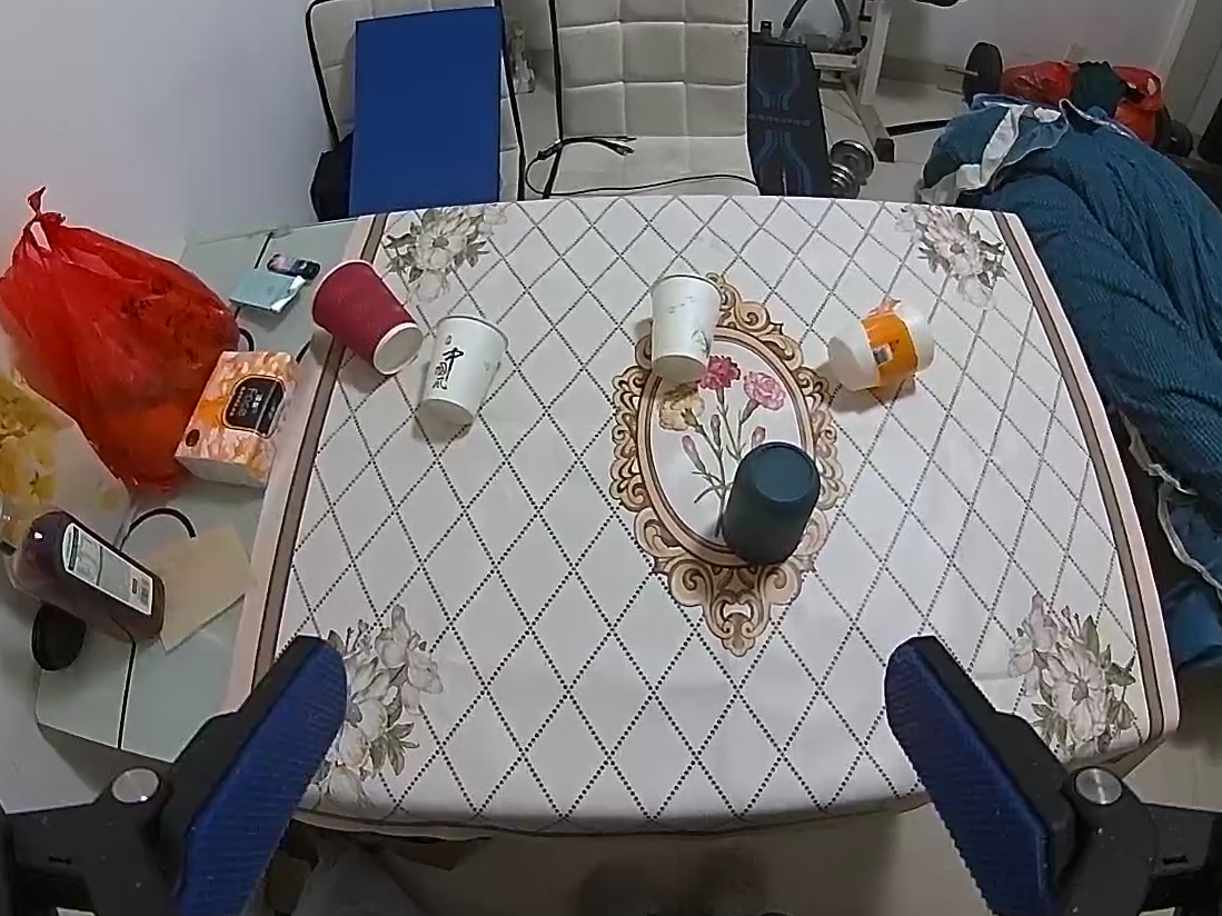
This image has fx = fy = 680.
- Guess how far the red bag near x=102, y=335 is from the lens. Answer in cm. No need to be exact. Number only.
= 54
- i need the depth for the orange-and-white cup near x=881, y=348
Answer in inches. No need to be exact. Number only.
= 24
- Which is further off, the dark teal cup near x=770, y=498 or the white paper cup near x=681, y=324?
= white paper cup
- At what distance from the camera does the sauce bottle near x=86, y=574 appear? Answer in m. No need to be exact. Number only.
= 0.45
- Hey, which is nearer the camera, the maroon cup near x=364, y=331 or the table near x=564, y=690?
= table
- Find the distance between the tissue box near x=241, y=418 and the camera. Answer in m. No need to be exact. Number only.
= 0.61
